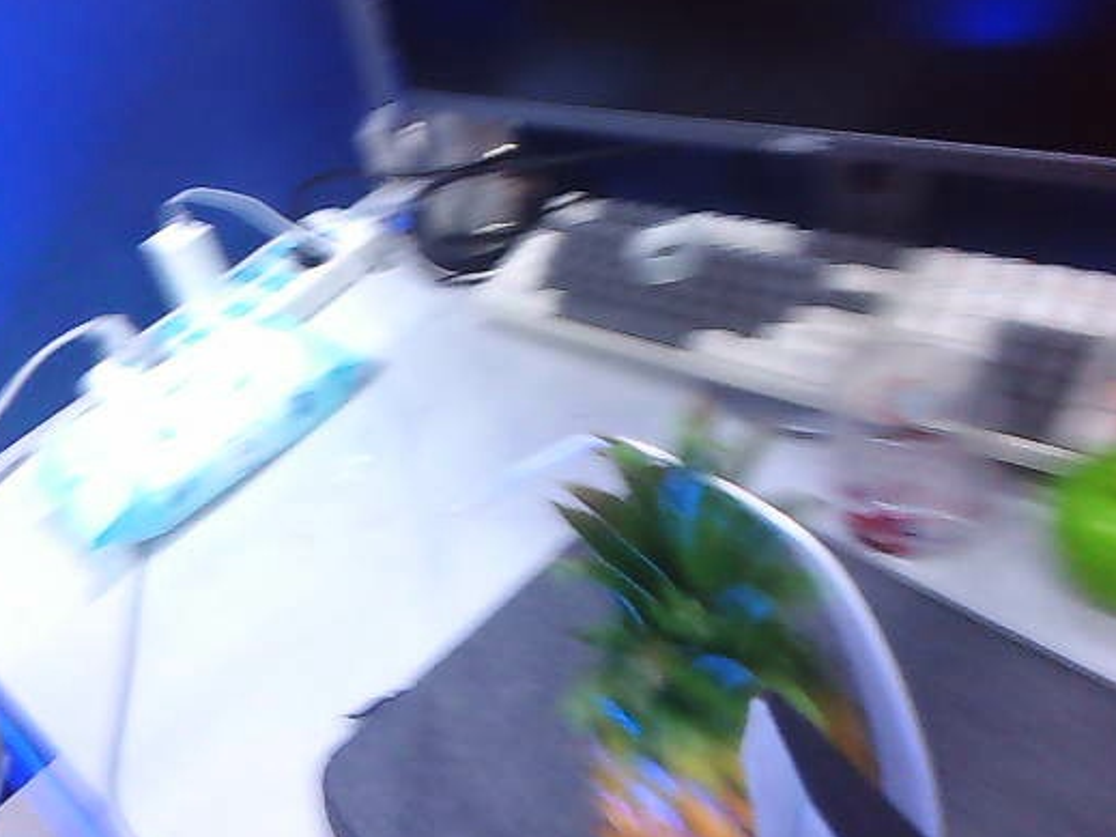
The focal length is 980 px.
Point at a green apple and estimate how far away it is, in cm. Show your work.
Pixel: (1099, 493)
Edges: (1097, 457), (1097, 601)
Span in pixels = 601 - 457 = 144 px
True span ≈ 6.8 cm
Distance from the camera = focal length * true span / span in pixels = 980 * 6.8 / 144 = 46.3 cm
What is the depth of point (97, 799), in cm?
52.8
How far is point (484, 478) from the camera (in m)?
0.652
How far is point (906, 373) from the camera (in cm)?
57.4
